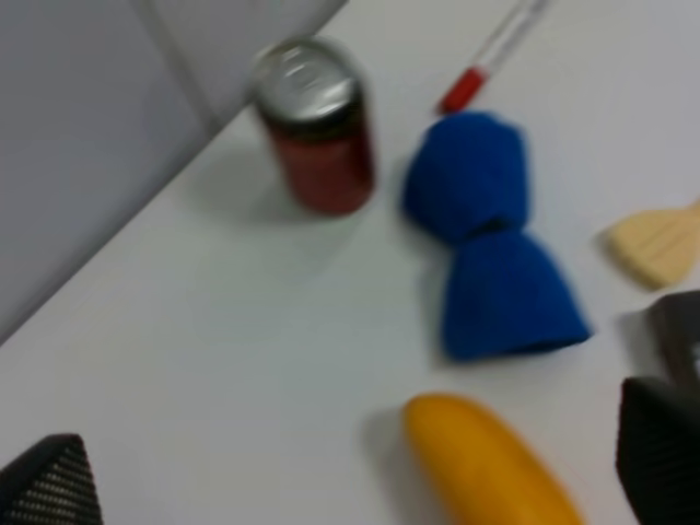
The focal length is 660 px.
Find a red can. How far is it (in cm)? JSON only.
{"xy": [310, 93], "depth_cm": 35.7}
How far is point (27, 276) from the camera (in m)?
0.445
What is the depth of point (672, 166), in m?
0.467
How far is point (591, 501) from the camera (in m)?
0.378
